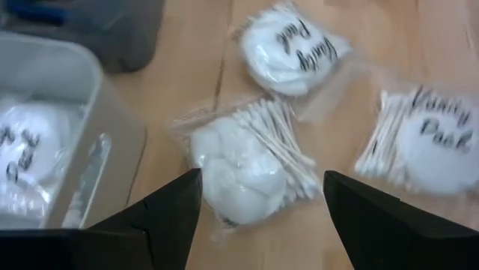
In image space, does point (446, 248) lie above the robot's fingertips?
no
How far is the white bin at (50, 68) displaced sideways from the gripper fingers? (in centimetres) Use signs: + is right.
-13.0
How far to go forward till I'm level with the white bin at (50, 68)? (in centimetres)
5.9
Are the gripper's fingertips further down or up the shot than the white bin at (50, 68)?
down
